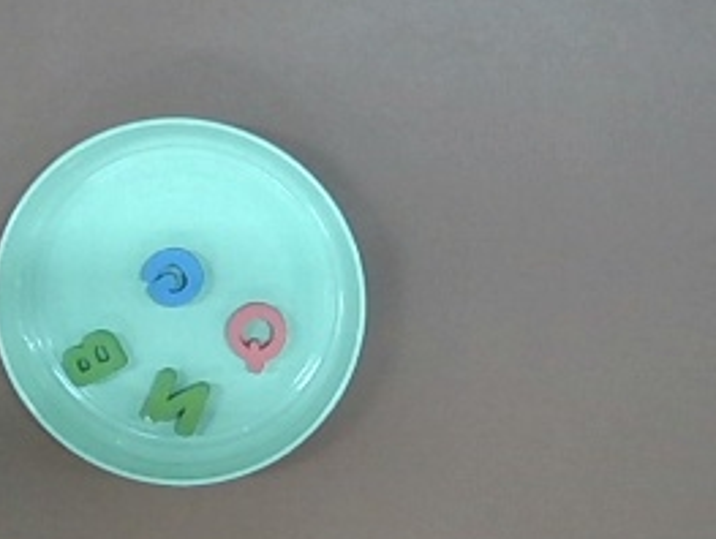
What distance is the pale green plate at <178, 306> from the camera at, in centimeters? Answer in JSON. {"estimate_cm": 57.8}
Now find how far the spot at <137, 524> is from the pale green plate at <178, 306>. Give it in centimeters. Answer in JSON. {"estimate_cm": 13.0}
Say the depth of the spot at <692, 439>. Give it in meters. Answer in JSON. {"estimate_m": 0.606}
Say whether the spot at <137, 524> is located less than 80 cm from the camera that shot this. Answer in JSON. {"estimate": true}
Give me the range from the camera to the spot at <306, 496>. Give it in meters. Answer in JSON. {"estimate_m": 0.601}
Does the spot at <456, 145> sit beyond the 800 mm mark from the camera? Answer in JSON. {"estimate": false}
